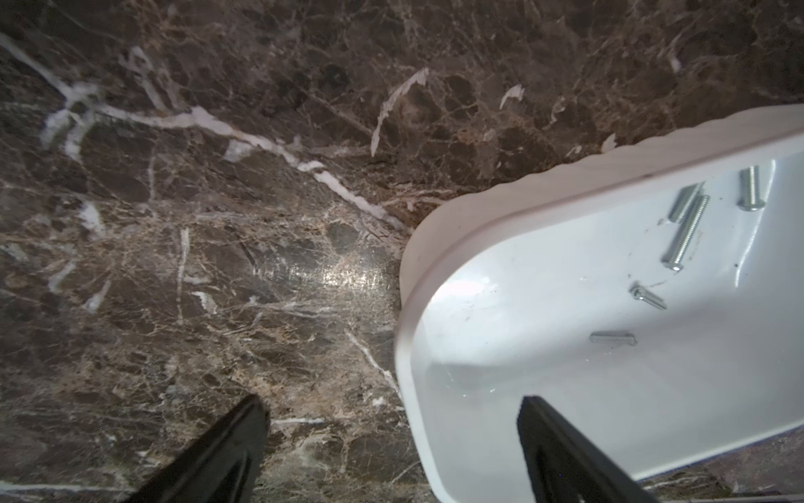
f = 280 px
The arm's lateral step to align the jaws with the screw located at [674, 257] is 17.7 cm to the right.
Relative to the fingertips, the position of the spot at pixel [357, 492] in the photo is lower.
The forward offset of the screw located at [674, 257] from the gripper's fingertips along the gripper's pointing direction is 9.4 cm.
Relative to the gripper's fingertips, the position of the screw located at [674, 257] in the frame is higher.
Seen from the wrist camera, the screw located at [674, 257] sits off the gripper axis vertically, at 0.5 cm up.
